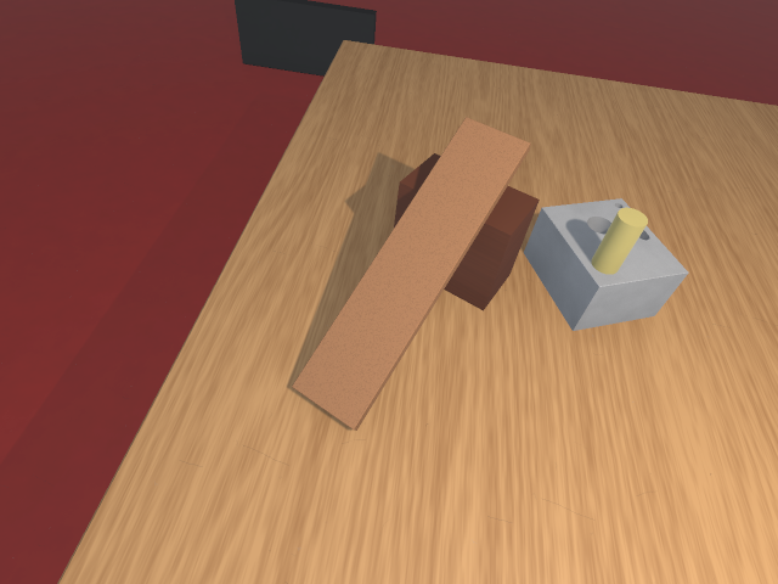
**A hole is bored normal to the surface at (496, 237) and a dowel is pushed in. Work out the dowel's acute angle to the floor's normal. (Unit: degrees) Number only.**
90

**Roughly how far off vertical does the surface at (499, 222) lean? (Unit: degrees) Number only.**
89

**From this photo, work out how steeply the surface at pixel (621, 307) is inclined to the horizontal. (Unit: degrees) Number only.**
90

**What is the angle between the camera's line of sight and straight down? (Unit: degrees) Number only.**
42

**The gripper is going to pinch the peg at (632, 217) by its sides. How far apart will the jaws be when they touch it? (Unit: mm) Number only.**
22

